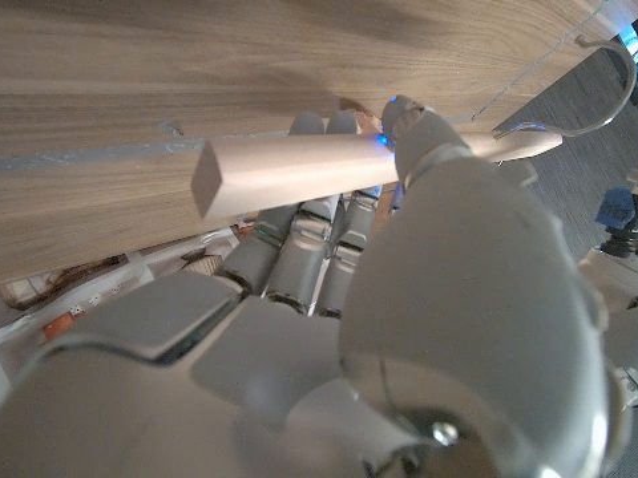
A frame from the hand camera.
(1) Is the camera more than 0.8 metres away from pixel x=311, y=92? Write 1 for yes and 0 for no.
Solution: 0
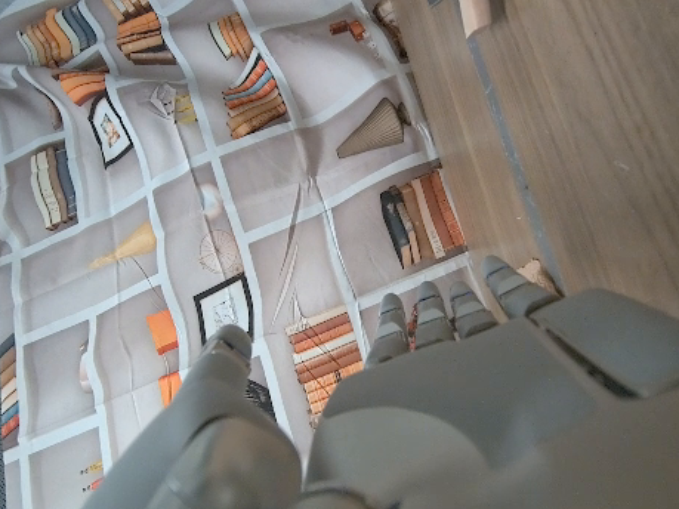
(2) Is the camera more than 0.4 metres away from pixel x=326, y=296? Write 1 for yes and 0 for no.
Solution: 1
